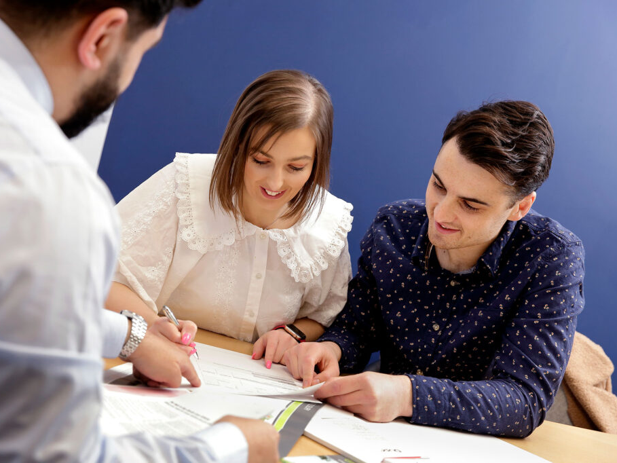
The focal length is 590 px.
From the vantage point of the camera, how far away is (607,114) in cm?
236

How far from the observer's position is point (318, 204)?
5.77 feet

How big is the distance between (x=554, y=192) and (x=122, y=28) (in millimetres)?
2077

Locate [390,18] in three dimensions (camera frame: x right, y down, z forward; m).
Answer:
(0.30, -0.77, 2.16)

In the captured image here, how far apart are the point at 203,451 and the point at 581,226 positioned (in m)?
2.13

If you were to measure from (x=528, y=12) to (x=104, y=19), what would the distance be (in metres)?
2.03

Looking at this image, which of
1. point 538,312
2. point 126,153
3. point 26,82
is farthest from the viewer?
point 126,153

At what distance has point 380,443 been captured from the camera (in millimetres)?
1057

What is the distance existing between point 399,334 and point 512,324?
318 millimetres

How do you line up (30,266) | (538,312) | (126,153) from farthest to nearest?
(126,153), (538,312), (30,266)

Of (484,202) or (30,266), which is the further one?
(484,202)

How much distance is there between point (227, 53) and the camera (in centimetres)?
209

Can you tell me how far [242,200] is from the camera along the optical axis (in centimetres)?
163

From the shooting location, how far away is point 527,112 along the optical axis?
4.96 feet

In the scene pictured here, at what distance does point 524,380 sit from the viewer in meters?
1.36

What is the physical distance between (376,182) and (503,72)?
0.63 m

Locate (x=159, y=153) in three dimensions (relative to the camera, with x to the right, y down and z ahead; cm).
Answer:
(-54, -28, 214)

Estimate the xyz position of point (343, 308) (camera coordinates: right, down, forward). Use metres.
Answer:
(0.10, 0.23, 1.75)

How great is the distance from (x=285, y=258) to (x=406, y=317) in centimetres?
37

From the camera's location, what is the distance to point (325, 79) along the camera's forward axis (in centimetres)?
215

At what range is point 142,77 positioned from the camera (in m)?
2.07

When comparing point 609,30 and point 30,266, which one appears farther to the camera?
point 609,30
